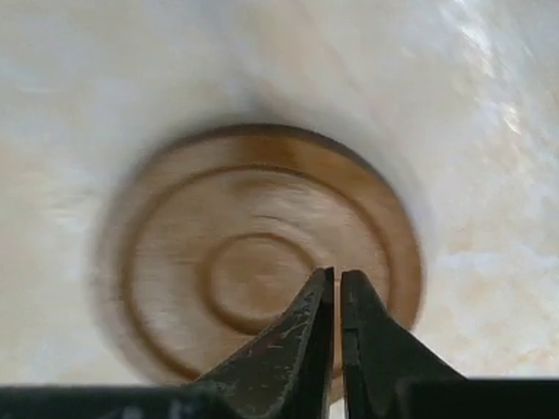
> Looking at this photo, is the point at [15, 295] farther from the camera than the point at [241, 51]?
yes
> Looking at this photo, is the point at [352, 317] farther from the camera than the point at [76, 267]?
no
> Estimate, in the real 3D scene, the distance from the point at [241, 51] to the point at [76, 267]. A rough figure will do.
approximately 9 cm
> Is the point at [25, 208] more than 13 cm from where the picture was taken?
yes
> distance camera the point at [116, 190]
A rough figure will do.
approximately 19 cm
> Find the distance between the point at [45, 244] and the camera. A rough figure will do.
approximately 20 cm
